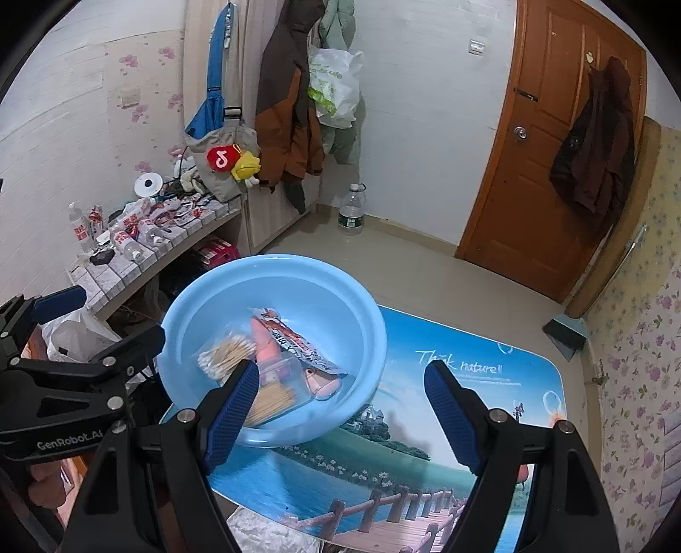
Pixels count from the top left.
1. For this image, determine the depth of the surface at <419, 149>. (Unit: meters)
1.27
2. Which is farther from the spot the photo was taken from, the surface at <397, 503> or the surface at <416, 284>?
surface at <416, 284>
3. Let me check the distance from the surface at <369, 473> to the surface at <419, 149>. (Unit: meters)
1.50
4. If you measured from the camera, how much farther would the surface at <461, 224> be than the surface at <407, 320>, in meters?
1.02
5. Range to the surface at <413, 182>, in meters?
1.41
